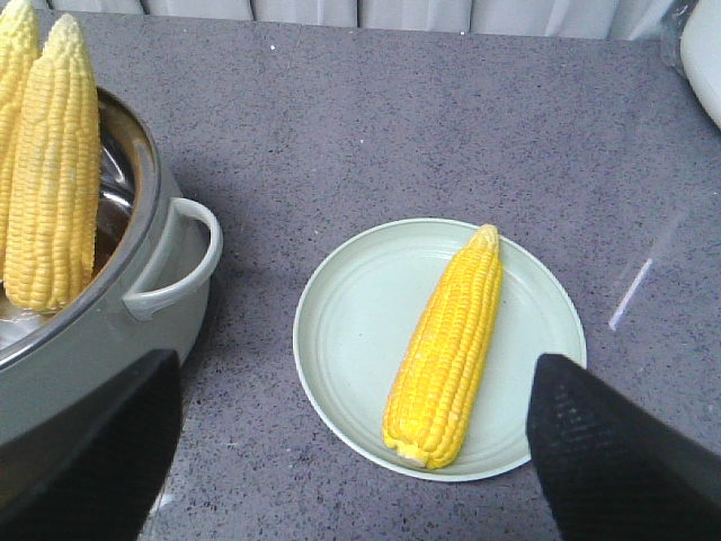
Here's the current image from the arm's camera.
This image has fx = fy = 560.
> Given the gripper's current pointing direction, how far ahead of the fingertips is the pot (inches)? Round it.
6in.
> Robot, how far forward along the gripper's axis is the green plate from your fingertips (inches)? Round it.
11in.
> Before grasping the corn @ (x=434, y=391), what lateral and vertical alignment move is needed (inches)? Round it.
Right 2in / down 5in.
> How far forward, along the gripper's axis, is the corn @ (x=434, y=391) from the tips of the jaws (inches)? Round it.
7in.
